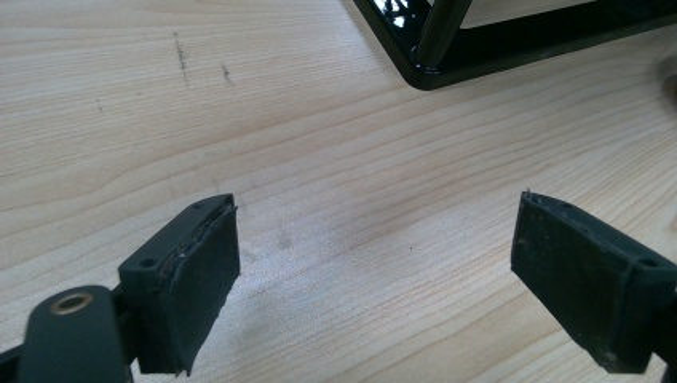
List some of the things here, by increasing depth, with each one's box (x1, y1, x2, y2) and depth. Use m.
black metal stand: [0, 195, 240, 383]; 0.076 m
black metal stand: [511, 193, 677, 373]; 0.079 m
black metal stand: [354, 0, 677, 89]; 0.182 m

